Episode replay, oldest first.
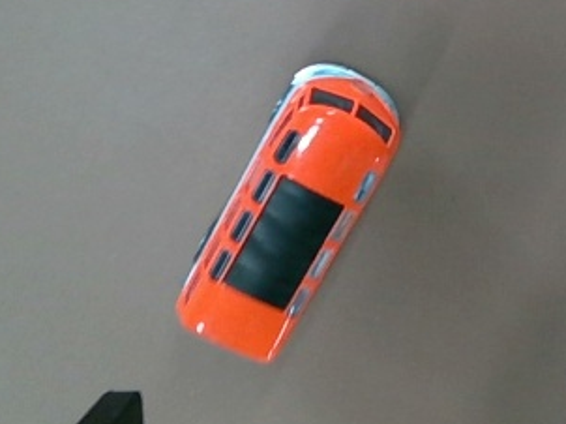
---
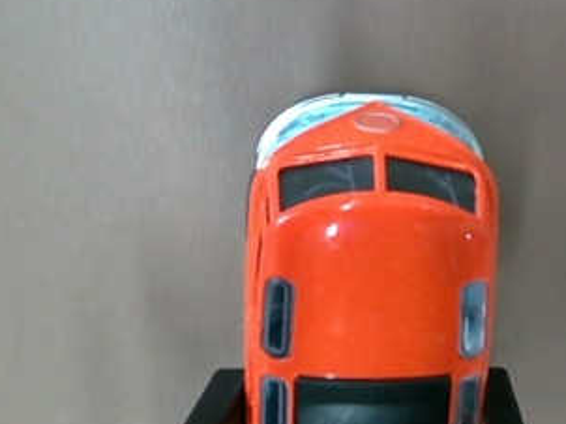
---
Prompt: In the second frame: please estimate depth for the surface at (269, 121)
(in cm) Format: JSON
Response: {"result_cm": 16.8}

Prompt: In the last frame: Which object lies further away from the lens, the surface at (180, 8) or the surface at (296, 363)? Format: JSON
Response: {"result": "surface at (180, 8)"}

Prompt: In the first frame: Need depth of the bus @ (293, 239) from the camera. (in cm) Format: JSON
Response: {"result_cm": 29.3}

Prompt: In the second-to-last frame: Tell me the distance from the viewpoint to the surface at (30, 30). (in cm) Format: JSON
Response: {"result_cm": 32.0}

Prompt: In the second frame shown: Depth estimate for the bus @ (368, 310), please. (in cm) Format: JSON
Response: {"result_cm": 12.6}

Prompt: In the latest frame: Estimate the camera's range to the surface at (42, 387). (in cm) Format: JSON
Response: {"result_cm": 19.1}

